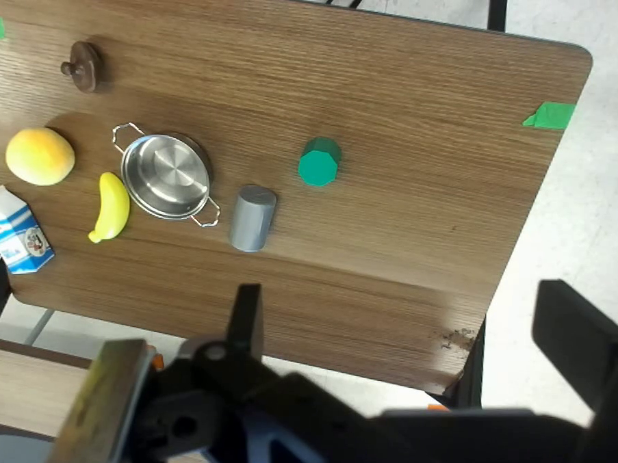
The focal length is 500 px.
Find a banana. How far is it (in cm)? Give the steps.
Position in the image: (111, 206)
Opposite edges: (105, 239), (118, 177)
Apparent size = √((118 - 105)² + (239 - 177)²) = 63 px
Actual size ≈ 7.7 cm
Distance = focal length × actual size / apparent size = 500 × 7.7 / 63 = 61.1 cm
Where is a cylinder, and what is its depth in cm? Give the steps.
Position in the image: (252, 219)
Opposite edges: (243, 252), (261, 186)
Apparent size = √((261 - 243)² + (252 - 186)²) = 68 px
Actual size ≈ 7.4 cm
Distance = focal length × actual size / apparent size = 500 × 7.4 / 68 = 54.4 cm
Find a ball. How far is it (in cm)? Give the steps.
Position in the image: (40, 156)
Opposite edges: (27, 182), (53, 130)
Apparent size = √((53 - 27)² + (182 - 130)²) = 58 px
Actual size ≈ 6.3 cm
Distance = focal length × actual size / apparent size = 500 × 6.3 / 58 = 54.3 cm
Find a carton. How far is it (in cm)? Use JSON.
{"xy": [18, 232], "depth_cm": 61.0}
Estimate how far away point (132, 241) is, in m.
0.629
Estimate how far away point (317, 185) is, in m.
0.497
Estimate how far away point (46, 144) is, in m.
0.545
